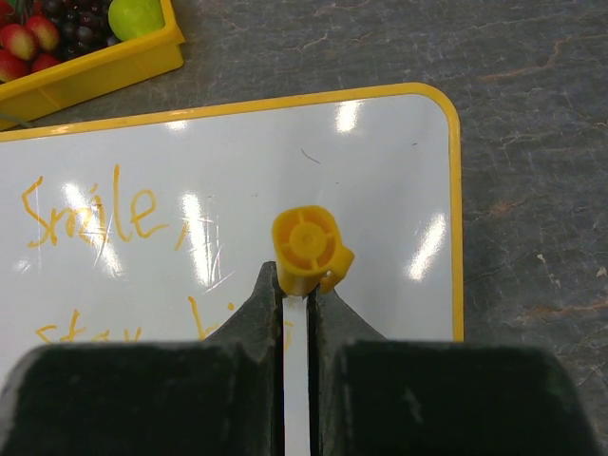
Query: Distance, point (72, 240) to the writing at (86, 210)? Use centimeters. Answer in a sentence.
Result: The real-world distance between point (72, 240) and the writing at (86, 210) is approximately 2.3 cm.
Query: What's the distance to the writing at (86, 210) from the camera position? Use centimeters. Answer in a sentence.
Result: The estimated depth of the writing at (86, 210) from the camera is 22.7 cm.
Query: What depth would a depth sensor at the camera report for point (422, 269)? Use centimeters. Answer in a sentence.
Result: Point (422, 269) is at a depth of 20.7 cm.
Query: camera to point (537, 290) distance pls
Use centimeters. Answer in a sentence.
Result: Point (537, 290) is at a depth of 31.8 cm.
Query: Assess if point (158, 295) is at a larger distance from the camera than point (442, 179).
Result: Yes.
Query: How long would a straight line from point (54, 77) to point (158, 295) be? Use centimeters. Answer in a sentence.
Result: The distance from point (54, 77) to point (158, 295) is 37.0 cm.
